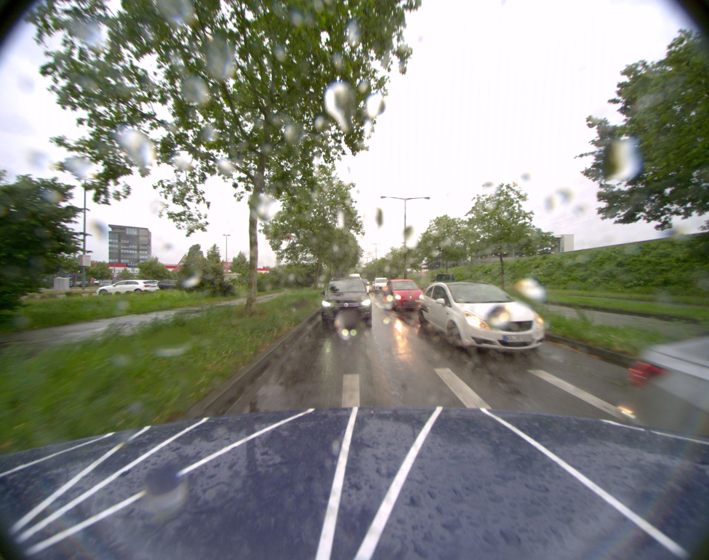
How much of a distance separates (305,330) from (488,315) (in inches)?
215

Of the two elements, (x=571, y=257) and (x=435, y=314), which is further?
(x=571, y=257)

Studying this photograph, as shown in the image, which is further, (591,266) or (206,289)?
(591,266)

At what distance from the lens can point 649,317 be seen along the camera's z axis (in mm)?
10460

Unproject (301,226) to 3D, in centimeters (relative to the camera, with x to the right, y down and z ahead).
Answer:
(-481, -494, 2181)

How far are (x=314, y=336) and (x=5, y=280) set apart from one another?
832 cm

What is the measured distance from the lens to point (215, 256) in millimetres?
33364

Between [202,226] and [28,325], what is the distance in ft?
19.7

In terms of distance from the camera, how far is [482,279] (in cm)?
5339

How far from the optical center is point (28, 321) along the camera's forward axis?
8024 mm

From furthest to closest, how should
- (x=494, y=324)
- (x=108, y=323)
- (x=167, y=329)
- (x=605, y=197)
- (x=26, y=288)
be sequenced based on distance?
(x=605, y=197) → (x=108, y=323) → (x=26, y=288) → (x=167, y=329) → (x=494, y=324)

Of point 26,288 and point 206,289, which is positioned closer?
point 26,288

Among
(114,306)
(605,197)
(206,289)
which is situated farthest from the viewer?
(605,197)

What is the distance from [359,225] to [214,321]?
19251 mm

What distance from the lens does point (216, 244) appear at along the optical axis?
33.8m

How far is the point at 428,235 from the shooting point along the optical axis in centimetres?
3792

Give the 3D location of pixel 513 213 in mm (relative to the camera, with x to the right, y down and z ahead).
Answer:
(14348, -6340, 22656)

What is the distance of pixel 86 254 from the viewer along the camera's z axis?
8.18m

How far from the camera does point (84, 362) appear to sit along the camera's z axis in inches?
176

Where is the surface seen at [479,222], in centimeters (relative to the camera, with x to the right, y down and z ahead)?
(1174, -573, 2372)

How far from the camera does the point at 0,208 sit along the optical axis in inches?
267

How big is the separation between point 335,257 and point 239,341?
3429 cm

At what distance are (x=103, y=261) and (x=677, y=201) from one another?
89795 millimetres
